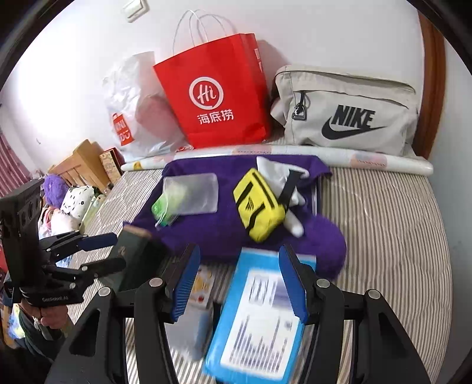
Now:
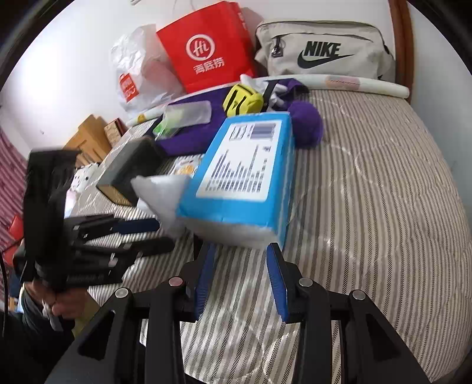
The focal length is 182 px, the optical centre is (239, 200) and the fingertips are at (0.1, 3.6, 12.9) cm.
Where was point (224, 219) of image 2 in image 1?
out of view
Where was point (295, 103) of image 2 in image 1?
[319, 220]
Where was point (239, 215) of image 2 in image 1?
out of view
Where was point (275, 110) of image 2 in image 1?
[295, 215]
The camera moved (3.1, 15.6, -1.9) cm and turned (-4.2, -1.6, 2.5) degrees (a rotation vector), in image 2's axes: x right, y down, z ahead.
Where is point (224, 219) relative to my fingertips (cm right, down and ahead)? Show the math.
Match in image 1: out of view, so can't triangulate
Depth by eye ≈ 13.6 cm
Right of the camera = (x − centre x) × depth ÷ focal length = (224 − 239) × 13.6 ÷ 182 = -1.1 cm
Down from the camera = (y − centre y) × depth ÷ focal length = (219 − 200) × 13.6 ÷ 182 = 1.4 cm
From the fingertips = (right, down, depth) − fingertips = (-1.1, 1.4, 13.6) − (0.1, 3.6, 12.9) = (-1.2, -2.2, 0.7) cm
Between the fingers? no
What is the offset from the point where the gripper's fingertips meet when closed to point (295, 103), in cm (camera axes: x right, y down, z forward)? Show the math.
Match in image 1: (319, 220)
Lens distortion: too large to triangulate
Depth by eye ≈ 23.9 cm
Right of the camera ≈ 8.4 cm
Down from the camera ≈ -14.8 cm
From the fingertips = (right, down, depth) − fingertips = (8.4, -14.8, 23.9) − (0.1, 3.6, 12.9) = (8.3, -18.4, 11.0) cm
Between the fingers? no
